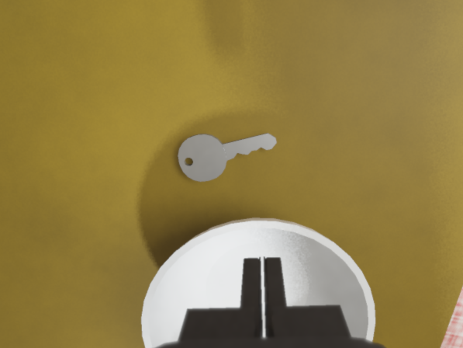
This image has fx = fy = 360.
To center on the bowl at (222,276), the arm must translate left.
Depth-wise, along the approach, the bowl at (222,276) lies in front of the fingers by 6.1 cm.
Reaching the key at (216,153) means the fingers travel 2.0 cm left, 2.7 cm up and 6.3 cm forward.
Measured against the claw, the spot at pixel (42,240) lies left.
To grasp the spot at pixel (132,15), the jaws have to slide left.
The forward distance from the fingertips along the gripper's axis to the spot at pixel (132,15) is 6.5 cm.
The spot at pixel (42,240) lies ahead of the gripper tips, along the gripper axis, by 6.2 cm.
